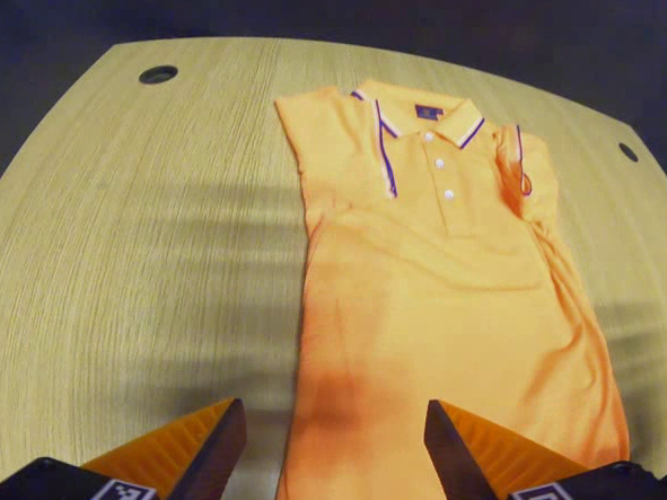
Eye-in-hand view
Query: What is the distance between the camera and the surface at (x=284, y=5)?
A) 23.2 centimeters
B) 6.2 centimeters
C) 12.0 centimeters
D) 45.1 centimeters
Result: D
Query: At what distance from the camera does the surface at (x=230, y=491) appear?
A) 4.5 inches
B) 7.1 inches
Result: B
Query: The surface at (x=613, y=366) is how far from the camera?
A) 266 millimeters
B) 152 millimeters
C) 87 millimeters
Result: A
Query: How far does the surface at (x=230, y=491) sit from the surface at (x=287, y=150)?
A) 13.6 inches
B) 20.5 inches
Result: A
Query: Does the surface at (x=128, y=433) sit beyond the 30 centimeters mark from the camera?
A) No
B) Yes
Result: A
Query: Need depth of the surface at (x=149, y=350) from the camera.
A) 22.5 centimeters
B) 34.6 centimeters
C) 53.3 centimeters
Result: A
